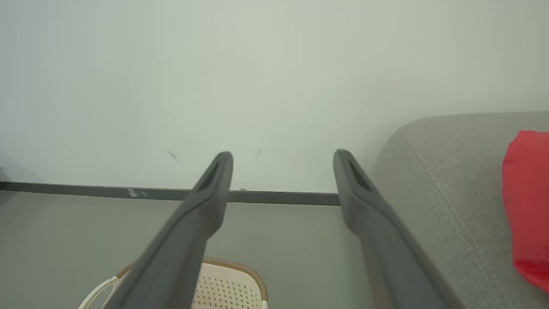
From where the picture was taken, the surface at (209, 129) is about 66.4 centimetres away.
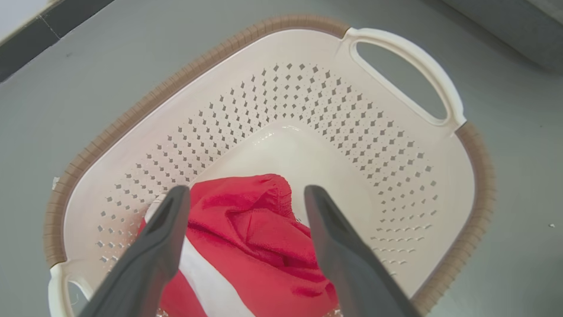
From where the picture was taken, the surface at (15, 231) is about 31.0 centimetres away.
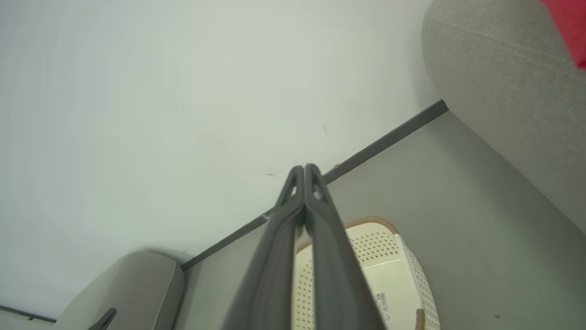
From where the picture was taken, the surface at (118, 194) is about 85.7 centimetres away.
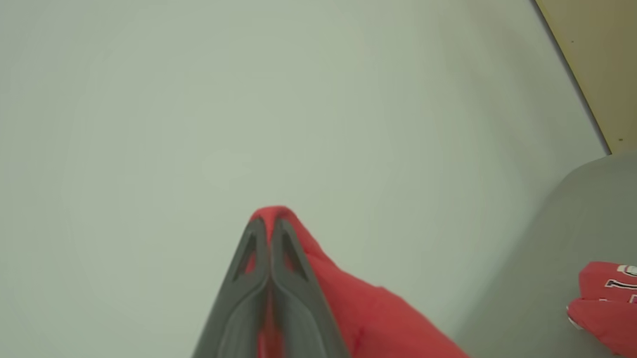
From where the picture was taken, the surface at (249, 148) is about 56.8 centimetres away.
